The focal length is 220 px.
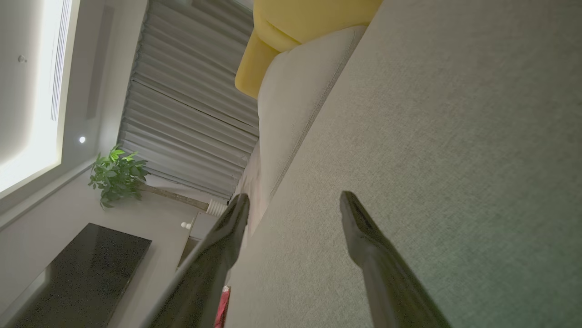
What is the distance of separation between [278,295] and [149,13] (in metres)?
4.078

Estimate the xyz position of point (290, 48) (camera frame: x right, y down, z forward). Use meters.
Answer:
(-0.006, -0.961, 1.599)

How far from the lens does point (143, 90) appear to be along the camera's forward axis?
10.949ft

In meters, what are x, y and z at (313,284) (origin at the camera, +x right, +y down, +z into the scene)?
(0.022, 0.103, 0.228)

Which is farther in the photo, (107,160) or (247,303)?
(107,160)

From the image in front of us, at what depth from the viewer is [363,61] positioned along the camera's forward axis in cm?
31.5

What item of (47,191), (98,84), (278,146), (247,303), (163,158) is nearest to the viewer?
(247,303)

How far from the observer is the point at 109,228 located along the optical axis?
8.533 feet

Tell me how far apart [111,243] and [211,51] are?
2823 mm

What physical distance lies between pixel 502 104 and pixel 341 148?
0.510 ft

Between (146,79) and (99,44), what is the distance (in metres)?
0.653

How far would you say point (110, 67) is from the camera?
310.4cm

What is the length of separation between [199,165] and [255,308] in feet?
13.079

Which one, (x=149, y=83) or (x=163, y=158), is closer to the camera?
(x=149, y=83)

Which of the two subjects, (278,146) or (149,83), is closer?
(278,146)

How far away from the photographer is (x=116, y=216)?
289.6 cm

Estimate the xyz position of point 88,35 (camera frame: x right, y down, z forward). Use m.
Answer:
(-2.399, -1.740, 2.514)

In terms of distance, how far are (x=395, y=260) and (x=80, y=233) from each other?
3352mm

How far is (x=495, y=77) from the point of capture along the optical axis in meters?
0.137

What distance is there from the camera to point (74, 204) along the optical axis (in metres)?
2.745

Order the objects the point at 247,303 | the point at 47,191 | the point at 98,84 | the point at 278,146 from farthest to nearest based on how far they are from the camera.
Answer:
the point at 98,84
the point at 47,191
the point at 278,146
the point at 247,303

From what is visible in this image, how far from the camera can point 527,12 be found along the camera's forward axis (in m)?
0.129

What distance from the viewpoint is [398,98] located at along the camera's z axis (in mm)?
209
